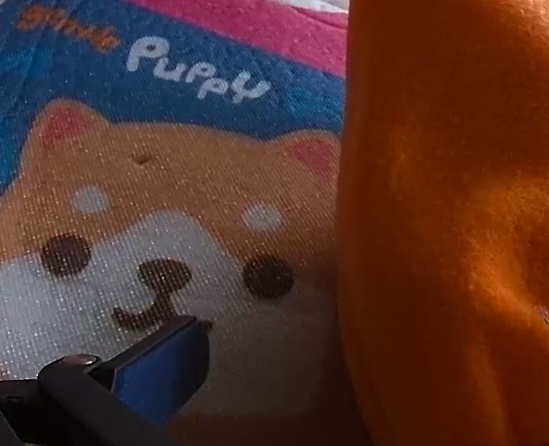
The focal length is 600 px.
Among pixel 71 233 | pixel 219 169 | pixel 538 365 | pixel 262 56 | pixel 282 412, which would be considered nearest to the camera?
pixel 538 365

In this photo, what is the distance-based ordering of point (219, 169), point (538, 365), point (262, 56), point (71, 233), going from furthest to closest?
point (262, 56), point (219, 169), point (71, 233), point (538, 365)

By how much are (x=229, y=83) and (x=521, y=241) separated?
0.515 ft

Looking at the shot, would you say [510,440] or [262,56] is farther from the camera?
[262,56]

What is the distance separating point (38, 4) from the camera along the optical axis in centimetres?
25.5

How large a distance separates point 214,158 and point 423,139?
0.104m

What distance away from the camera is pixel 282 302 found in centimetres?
18.1

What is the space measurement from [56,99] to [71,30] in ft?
0.145

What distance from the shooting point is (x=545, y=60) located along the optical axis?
0.120 metres

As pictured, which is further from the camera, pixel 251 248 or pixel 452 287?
pixel 251 248

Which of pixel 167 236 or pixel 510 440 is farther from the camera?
pixel 167 236

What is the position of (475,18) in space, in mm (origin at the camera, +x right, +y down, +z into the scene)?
(45, -47, 126)

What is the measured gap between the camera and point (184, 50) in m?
0.253

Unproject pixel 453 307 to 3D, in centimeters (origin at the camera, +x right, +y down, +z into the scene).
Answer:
(3.5, 1.7, 11.5)

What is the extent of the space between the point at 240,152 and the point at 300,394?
3.74 inches

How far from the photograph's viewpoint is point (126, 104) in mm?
227

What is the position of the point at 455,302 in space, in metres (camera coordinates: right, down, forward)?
(0.035, 0.016, 0.115)

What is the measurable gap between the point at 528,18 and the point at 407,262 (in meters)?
0.063

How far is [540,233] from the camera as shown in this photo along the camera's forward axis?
0.118 meters

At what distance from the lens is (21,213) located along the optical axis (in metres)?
0.186

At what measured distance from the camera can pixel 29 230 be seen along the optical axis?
0.597 ft

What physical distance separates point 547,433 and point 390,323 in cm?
4.1

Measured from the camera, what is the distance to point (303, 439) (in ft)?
0.502
